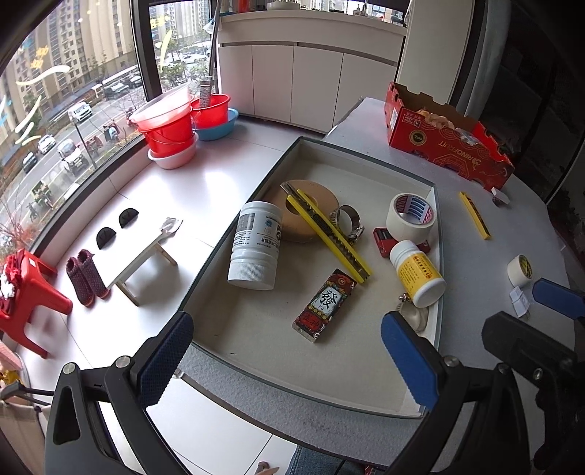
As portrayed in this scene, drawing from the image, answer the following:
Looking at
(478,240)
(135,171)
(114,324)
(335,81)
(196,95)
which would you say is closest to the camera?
(478,240)

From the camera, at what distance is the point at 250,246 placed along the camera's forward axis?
0.173m

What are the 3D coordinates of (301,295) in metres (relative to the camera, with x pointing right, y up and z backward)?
(0.013, -0.041, -0.198)

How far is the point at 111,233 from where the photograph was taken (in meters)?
0.638

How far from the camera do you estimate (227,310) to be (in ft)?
0.614

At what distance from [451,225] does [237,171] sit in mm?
1072

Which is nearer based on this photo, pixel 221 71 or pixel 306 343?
pixel 306 343

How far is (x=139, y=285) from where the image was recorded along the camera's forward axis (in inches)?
29.74

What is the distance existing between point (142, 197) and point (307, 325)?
1.217 metres

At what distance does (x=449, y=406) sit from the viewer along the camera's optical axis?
0.042 m

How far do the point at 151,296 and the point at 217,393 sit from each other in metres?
0.749

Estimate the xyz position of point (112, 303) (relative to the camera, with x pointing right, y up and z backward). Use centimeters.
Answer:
(-71.7, -22.4, -70.1)

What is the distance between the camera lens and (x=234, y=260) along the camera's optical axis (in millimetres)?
176

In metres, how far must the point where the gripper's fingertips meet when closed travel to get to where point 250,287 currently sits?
0.067

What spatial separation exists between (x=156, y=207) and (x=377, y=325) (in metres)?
1.124

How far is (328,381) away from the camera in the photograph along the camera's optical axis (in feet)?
0.520

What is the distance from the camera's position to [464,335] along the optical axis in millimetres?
178

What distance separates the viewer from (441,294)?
0.165 m

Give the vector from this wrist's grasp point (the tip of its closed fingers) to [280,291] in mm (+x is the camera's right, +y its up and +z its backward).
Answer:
(-5, -2, -69)

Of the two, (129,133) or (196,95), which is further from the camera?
(196,95)

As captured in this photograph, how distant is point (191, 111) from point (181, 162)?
1.007 feet

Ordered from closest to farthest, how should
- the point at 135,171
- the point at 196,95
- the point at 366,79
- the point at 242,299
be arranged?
the point at 242,299 < the point at 366,79 < the point at 135,171 < the point at 196,95

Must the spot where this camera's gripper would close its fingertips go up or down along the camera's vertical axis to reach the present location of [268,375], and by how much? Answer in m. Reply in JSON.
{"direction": "down", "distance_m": 0.066}

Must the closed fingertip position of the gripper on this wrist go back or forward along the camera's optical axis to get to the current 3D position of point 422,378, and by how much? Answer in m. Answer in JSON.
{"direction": "back", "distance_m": 0.067}

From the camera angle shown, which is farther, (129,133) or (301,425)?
(129,133)

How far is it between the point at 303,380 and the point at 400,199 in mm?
205

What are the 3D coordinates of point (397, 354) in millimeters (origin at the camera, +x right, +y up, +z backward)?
(51, -48, -86)
